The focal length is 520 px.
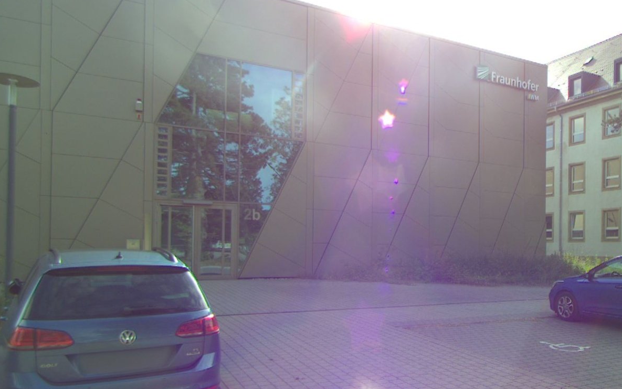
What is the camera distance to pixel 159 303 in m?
4.25

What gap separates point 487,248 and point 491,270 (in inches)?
40.4

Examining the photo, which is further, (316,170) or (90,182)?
(316,170)

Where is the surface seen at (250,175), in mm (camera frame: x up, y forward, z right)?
(1475, 46241, -5048)

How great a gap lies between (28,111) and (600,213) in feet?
109

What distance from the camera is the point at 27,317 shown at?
3935mm

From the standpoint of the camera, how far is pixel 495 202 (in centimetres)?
2295

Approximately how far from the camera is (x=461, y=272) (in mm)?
18113

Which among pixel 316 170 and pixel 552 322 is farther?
pixel 316 170

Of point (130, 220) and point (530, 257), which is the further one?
point (530, 257)

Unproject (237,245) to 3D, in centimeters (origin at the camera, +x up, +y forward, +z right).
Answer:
(-176, 1857, -249)

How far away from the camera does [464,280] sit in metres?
17.5

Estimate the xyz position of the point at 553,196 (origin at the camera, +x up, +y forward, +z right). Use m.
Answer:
(-0.03, 37.88, 18.75)

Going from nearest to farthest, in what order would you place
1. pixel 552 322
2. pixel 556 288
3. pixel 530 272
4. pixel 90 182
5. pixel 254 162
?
pixel 552 322, pixel 556 288, pixel 90 182, pixel 530 272, pixel 254 162

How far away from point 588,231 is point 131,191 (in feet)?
101

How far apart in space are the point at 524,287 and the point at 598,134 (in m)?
24.2

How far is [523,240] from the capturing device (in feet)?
76.7

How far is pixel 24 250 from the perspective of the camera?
53.5 feet

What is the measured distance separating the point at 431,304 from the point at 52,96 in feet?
41.5

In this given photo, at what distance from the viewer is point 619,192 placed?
3245cm

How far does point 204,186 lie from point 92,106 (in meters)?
28.0

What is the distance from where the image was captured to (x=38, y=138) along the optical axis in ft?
54.7

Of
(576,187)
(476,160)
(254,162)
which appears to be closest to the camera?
(476,160)
